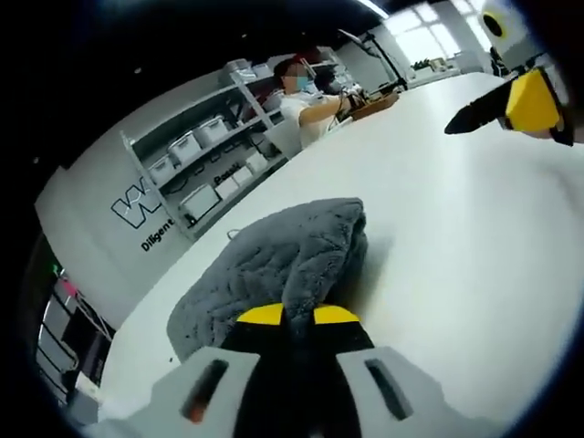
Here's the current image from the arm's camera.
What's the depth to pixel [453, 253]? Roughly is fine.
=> Approx. 10 centimeters.
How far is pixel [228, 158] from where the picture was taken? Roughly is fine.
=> Approx. 249 centimeters.
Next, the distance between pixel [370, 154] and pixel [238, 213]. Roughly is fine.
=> Approx. 47 centimeters.
